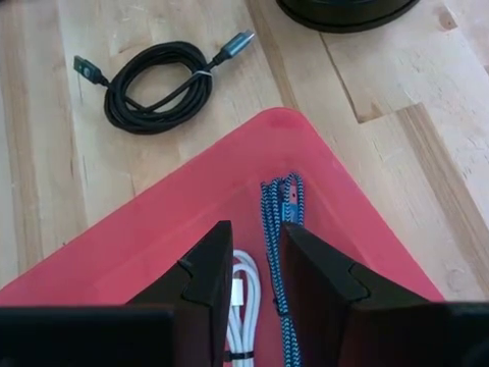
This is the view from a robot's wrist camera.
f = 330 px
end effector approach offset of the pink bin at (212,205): 12.6 cm
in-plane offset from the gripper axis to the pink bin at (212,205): left by 2.5 cm, down by 4.6 cm
